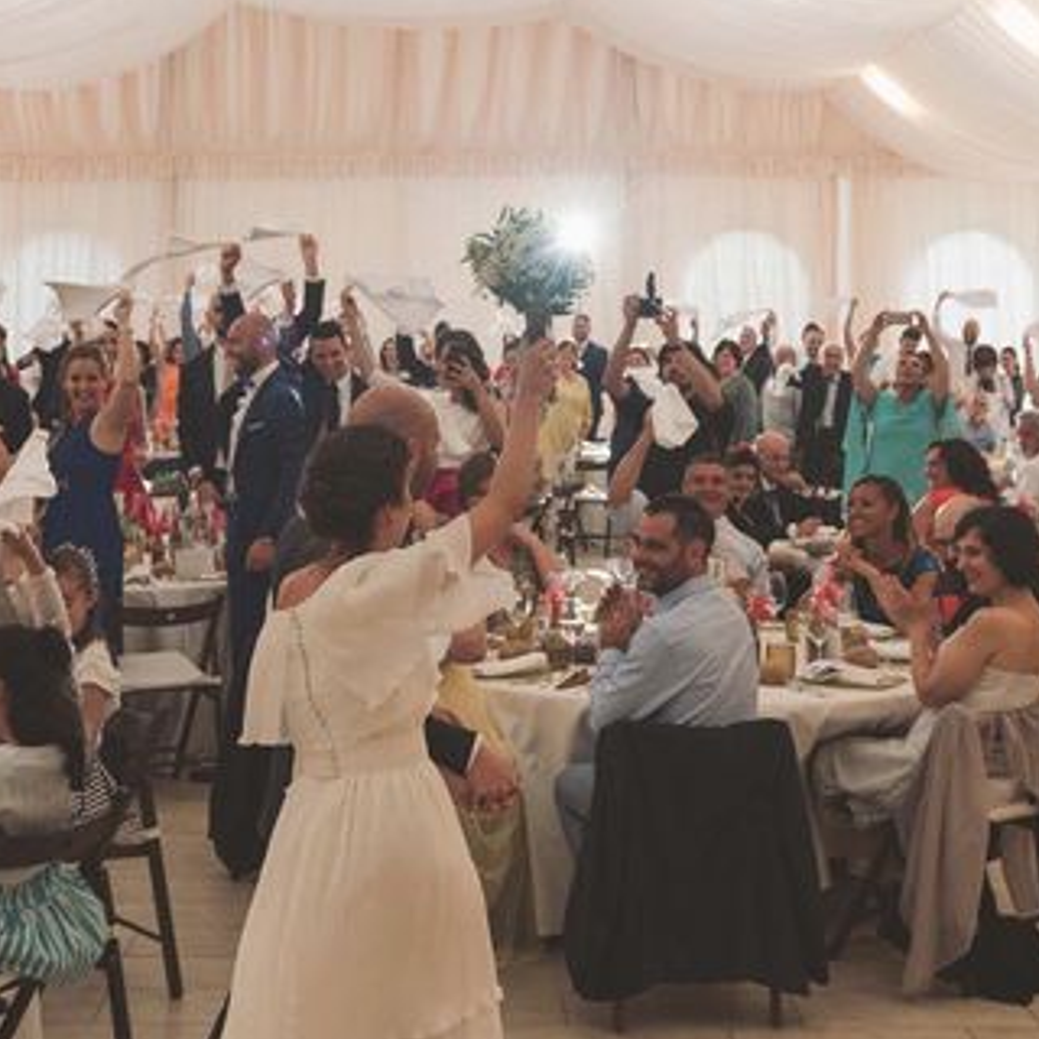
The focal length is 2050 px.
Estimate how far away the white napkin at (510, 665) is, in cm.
584.2
